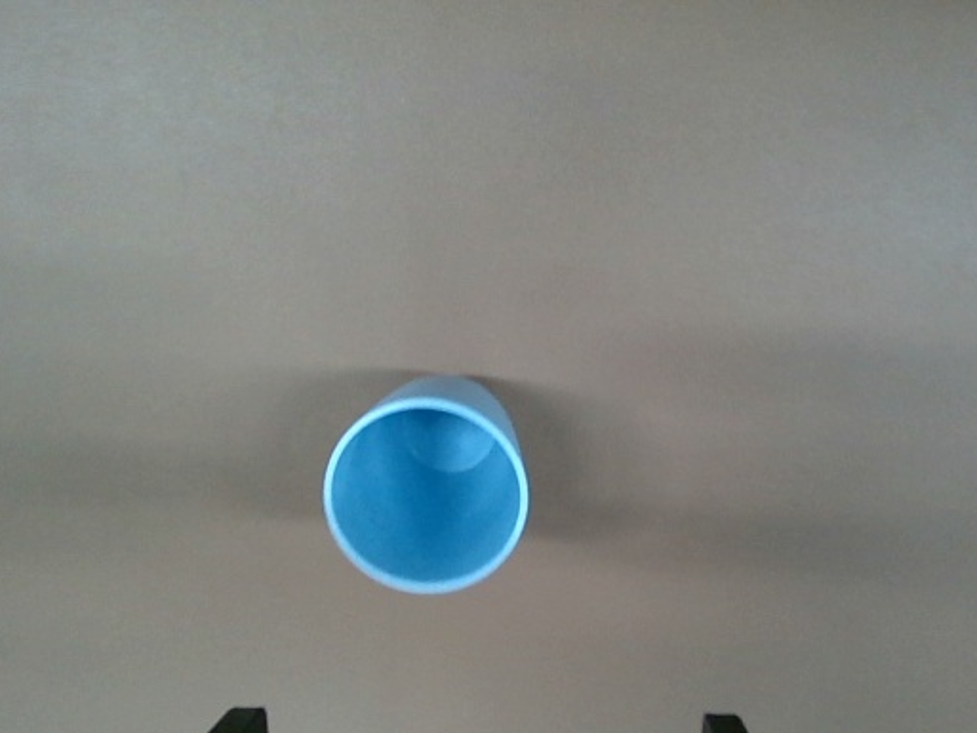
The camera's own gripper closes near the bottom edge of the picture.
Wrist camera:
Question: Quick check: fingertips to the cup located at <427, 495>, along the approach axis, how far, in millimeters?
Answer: Estimated 200 mm.

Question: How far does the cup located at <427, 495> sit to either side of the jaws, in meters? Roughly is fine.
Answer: Just about 0.04 m to the left.

